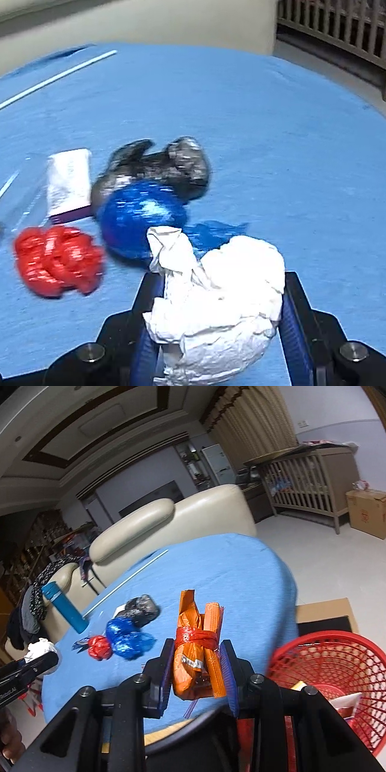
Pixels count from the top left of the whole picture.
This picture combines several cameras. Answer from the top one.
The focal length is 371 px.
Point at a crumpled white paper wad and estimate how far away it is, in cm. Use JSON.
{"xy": [217, 310], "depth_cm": 9.5}
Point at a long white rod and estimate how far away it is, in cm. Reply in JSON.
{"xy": [5, 104], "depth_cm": 58.2}
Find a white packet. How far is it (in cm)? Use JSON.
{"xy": [66, 179], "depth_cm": 37.8}
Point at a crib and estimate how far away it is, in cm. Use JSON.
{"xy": [367, 4], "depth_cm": 175.6}
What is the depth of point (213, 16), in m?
0.856
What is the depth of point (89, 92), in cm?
59.7
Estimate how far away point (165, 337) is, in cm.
9.1
